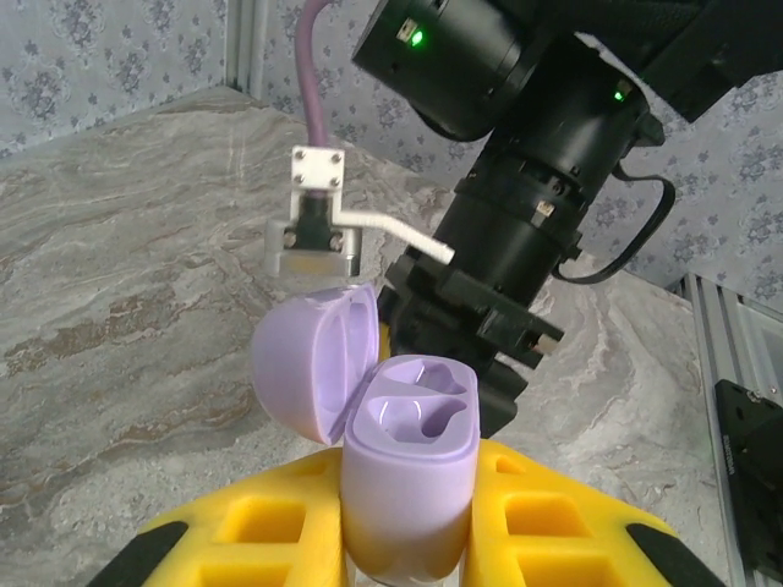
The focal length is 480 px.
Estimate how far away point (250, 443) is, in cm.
31.8
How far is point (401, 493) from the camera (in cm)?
6.1
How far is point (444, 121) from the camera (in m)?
0.190
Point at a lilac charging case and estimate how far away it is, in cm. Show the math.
Pixel: (406, 410)
Edge pixels: (312, 294), (462, 549)
Size in the image = sqrt((462 - 312)^2 + (549 - 294)^2) = 296 px
Actual size ≈ 4.3 cm
Depth = focal length * actual size / size in the image = 480 * 4.3 / 296 = 7.0 cm
